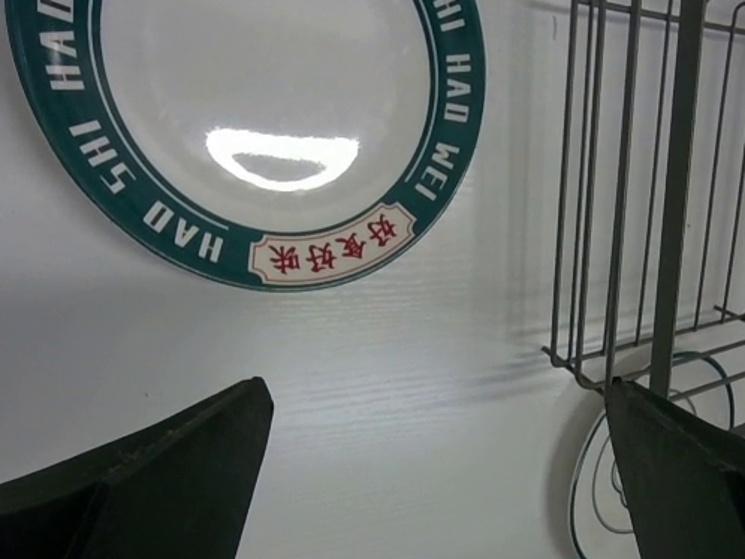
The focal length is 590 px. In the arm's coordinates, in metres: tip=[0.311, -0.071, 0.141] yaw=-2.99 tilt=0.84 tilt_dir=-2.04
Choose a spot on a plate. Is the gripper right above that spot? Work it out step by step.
Plate: at (268, 115)
Where the gripper would land: (277, 303)
Gap right in the picture ~ 0.000 m
Gap up in the picture ~ 0.080 m
Picture right, in the arm's axes = (cos(yaw), sin(yaw)) = (cos(-2.99), sin(-2.99)) = (-0.989, -0.151)
Picture up, in the arm's axes = (-sin(yaw), cos(yaw)) = (0.151, -0.989)
Move = gap right * picture right + gap up * picture up = 0.000 * (-0.989, -0.151) + 0.080 * (0.151, -0.989) = (0.012, -0.079) m
Goal = tip + move = (0.311, -0.071) + (0.012, -0.079) = (0.323, -0.150) m
Length of the move = sqrt(0.012**2 + (-0.079)**2) = 0.080 m
Lined up (within 0.02 m)? 0.080 >= 0.02, so no
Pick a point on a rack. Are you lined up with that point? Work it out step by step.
Rack: at (714, 218)
Where the gripper would land: (277, 303)
Gap right in the picture ~ 0.315 m
Gap up in the picture ~ 0.026 m
Picture right, in the arm's axes = (cos(yaw), sin(yaw)) = (cos(-2.99), sin(-2.99)) = (-0.989, -0.151)
Picture up, in the arm's axes = (-sin(yaw), cos(yaw)) = (0.151, -0.989)
Move = gap right * picture right + gap up * picture up = 0.315 * (-0.989, -0.151) + 0.026 * (0.151, -0.989) = (-0.308, -0.073) m
Goal = tip + move = (0.311, -0.071) + (-0.308, -0.073) = (0.003, -0.144) m
Length of the move = sqrt((-0.308)**2 + (-0.073)**2) = 0.317 m
Lined up (within 0.02 m)? 0.317 >= 0.02, so no
